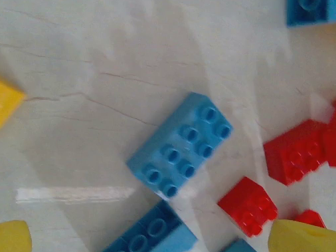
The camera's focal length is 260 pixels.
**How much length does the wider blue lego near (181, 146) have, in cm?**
6.1

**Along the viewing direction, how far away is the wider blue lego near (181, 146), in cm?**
15.5

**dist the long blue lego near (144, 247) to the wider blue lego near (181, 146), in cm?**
6.8

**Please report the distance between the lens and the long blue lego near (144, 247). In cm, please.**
16.2

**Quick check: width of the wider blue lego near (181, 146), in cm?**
3.5

